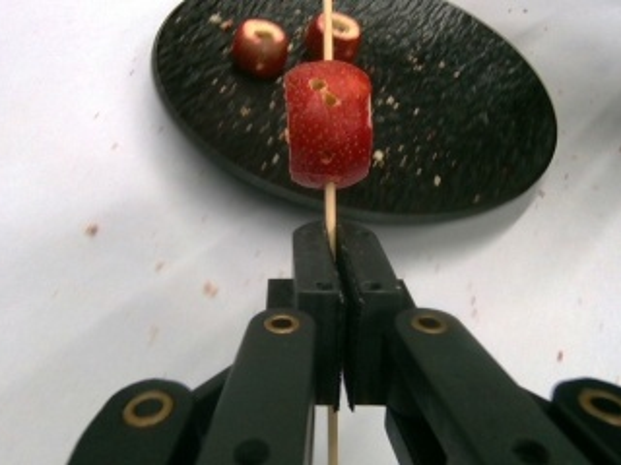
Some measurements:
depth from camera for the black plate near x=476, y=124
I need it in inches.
Around 8.8 in.
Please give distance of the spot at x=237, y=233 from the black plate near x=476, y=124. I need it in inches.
Around 5.5 in.
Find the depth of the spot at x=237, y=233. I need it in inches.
Around 6.8 in.
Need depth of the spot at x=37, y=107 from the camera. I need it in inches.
Around 7.7 in.
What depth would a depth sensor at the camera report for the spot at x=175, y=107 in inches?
Around 7.0 in.
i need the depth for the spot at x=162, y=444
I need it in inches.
Around 1.9 in.
